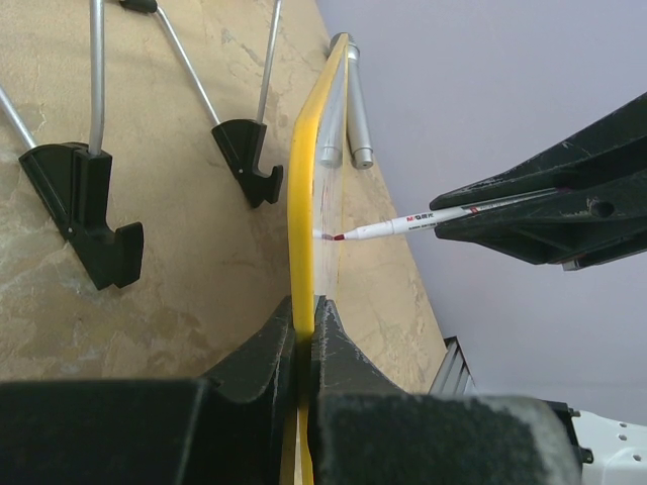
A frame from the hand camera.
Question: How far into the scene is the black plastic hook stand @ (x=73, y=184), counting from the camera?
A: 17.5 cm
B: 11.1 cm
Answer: A

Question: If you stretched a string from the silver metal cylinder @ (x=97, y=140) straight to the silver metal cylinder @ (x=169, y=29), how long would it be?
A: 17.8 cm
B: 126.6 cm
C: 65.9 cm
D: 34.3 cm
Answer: A

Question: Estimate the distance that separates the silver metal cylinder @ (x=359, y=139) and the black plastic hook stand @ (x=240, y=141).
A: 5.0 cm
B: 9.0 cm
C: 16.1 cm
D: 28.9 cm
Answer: D

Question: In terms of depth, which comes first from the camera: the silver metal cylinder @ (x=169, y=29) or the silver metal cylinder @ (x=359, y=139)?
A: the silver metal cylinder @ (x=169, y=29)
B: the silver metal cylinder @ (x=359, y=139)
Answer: A

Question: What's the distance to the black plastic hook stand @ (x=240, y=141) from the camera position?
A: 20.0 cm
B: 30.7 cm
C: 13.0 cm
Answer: B

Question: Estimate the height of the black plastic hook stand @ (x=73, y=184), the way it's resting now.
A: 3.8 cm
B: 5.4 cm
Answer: A

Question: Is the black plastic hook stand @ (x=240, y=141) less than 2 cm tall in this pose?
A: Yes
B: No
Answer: B

